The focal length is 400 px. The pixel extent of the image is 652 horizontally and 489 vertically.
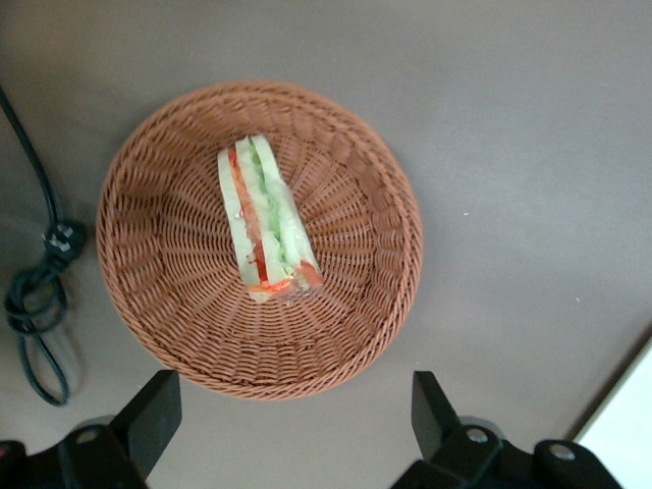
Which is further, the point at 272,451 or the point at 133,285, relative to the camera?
the point at 272,451

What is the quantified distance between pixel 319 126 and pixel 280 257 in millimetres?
125

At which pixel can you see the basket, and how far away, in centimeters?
(345,337), 39.5 centimeters

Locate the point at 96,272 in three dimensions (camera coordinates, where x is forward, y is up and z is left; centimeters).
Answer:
(41.9, -2.4, 24.8)

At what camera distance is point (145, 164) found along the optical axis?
0.35 meters

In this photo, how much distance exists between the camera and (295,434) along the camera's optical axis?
460 mm

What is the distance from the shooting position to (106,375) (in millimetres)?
450

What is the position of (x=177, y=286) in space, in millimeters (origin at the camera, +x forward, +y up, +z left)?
(409, -38, 157)

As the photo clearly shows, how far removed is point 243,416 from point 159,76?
0.37 metres

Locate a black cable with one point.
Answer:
[36, 307]

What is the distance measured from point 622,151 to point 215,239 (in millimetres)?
398

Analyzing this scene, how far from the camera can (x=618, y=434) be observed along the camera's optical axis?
0.44 metres

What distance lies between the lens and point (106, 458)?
9.5 cm

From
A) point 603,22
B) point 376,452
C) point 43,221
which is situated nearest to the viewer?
point 603,22

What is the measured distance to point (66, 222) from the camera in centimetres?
39.2

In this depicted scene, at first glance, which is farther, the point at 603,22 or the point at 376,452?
the point at 376,452

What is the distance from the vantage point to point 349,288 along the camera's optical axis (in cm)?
39.7

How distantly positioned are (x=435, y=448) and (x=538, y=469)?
28 mm

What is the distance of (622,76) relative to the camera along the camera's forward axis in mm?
355
